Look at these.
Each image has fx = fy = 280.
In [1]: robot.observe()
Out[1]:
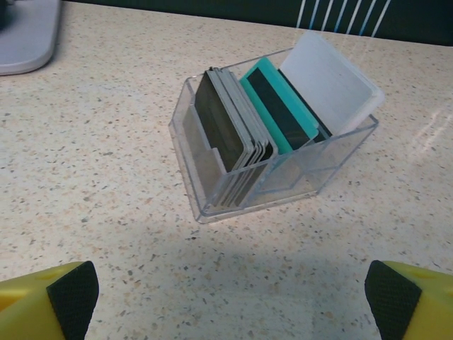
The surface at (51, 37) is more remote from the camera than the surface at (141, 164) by 105 mm.
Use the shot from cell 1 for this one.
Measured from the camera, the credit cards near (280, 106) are 191 mm away.
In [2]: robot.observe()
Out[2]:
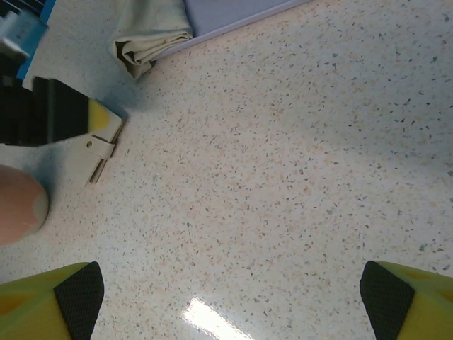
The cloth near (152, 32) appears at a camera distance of 327 mm.
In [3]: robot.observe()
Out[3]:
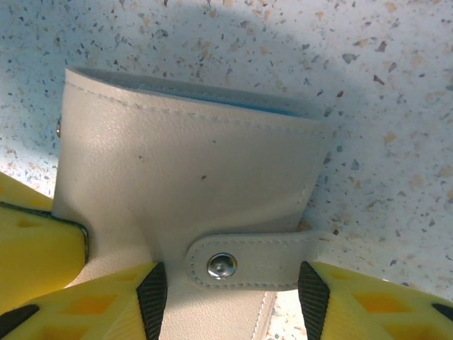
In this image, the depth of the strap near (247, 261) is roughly 91 mm.
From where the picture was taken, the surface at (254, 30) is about 98 mm away.
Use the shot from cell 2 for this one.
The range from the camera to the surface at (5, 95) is 236 mm.
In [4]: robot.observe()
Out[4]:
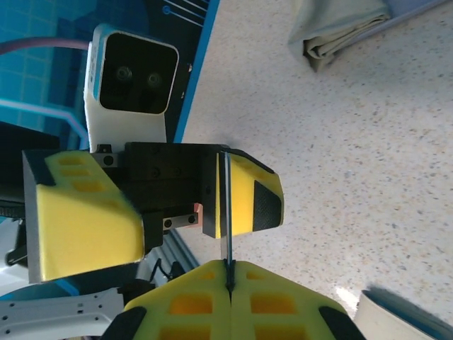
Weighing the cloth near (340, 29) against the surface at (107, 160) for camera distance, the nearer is the surface at (107, 160).
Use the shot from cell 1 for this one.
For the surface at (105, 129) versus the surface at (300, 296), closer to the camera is the surface at (300, 296).
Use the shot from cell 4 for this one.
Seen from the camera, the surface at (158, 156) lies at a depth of 177 mm.
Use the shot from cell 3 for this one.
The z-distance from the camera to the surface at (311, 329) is 82 mm.
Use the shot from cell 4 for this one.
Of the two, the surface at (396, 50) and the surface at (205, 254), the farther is the surface at (205, 254).
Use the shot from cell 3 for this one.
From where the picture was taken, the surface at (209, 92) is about 102 mm away.
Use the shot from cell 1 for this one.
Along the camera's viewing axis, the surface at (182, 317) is 152 mm out.
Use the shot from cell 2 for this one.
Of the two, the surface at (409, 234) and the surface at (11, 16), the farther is the surface at (11, 16).
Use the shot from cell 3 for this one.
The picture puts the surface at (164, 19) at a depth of 108 mm.
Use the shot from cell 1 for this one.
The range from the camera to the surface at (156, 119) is 254 mm.
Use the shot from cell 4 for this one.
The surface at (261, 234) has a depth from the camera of 418 mm.
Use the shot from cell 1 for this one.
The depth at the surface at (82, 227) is 182 mm.
